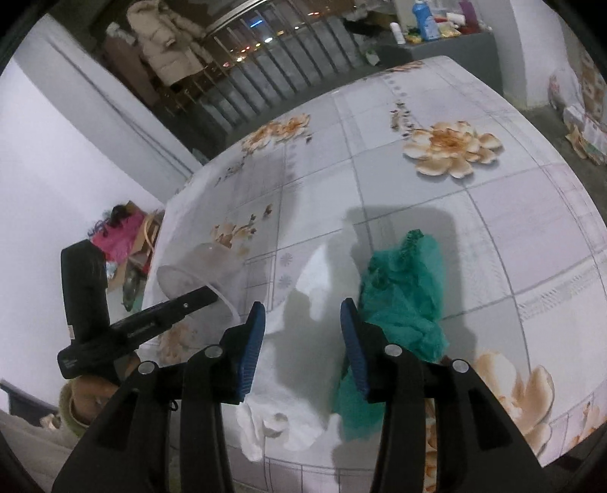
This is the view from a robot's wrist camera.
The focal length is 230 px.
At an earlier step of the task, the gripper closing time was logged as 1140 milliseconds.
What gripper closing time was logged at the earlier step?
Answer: The logged gripper closing time was 1140 milliseconds.
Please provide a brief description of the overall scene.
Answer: Two black gripper fingers with blue tips extend over a surface covered with a pale, flower-patterned cloth, on which crumpled white and teal material lies. At the left, a hand is beside another black gripper-like device near a clear, cup-like object. A railing, a hanging coat and assorted household items appear in the background.
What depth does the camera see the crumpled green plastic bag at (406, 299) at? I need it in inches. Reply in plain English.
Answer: I'd estimate 4.7 inches.
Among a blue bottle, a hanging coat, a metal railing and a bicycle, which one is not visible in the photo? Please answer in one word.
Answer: Bicycle
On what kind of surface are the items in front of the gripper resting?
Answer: A floral, checked tablecloth
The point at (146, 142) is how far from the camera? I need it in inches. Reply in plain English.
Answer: That's 40.7 inches.
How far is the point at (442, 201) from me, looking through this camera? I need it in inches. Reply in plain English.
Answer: 6.7 inches or so.
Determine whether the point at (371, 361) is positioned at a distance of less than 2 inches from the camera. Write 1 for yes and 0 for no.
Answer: 0
